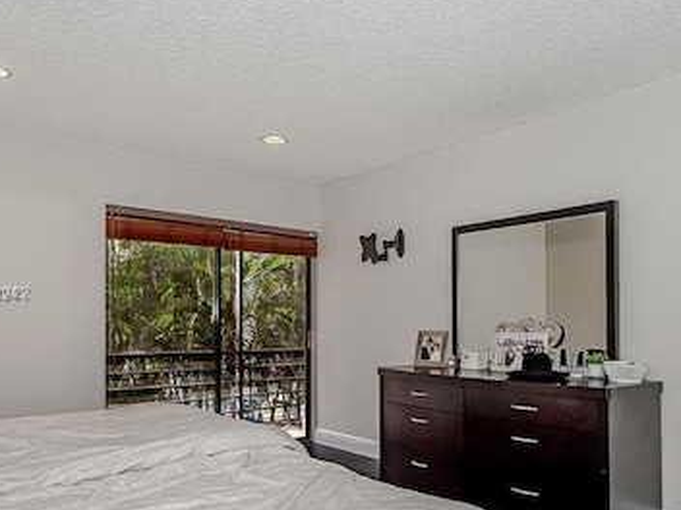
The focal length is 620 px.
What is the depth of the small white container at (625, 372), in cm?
321.7
